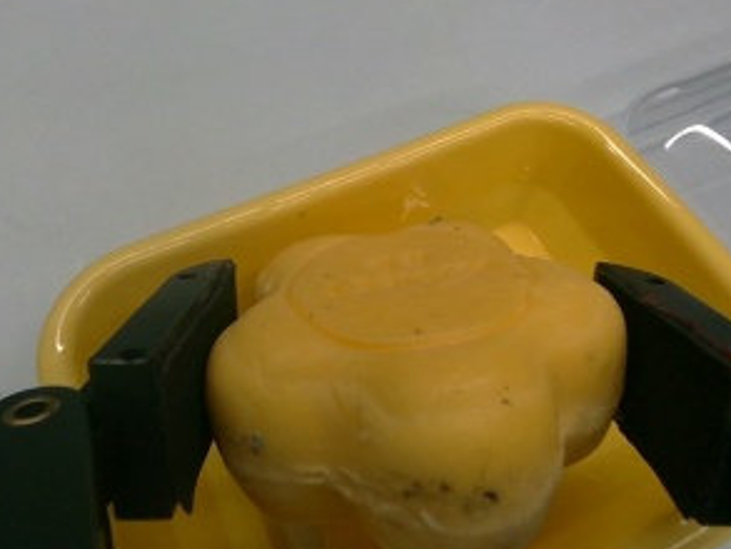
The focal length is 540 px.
Estimate the true distance between the point at (355, 103) and the point at (248, 250). (in mm)
=> 83
Where in the image do you see the shallow yellow dish, and how far from the camera (in mm)? If something is missing from the image, reply 'n/a'.
=> (330, 193), 113 mm
Which is nearer to us in this shot, the point at (208, 268) or the point at (707, 123)?
=> point at (208, 268)
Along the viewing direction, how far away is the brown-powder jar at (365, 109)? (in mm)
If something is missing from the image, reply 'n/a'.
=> n/a
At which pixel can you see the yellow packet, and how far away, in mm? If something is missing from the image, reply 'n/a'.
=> n/a
